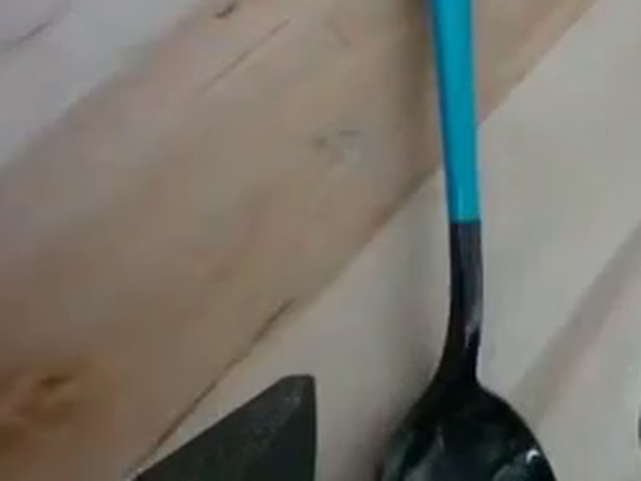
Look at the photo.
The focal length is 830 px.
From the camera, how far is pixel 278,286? 117 mm
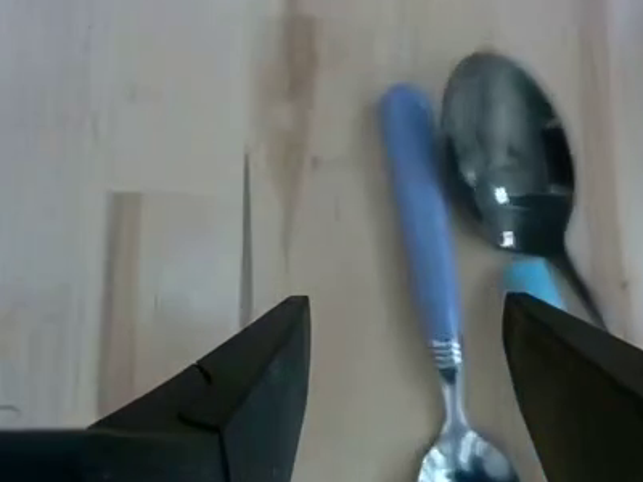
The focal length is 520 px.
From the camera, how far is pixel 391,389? 171 mm
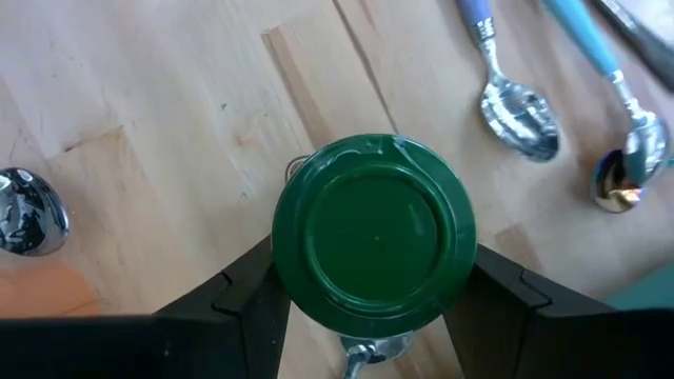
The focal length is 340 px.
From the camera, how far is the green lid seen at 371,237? 75 mm
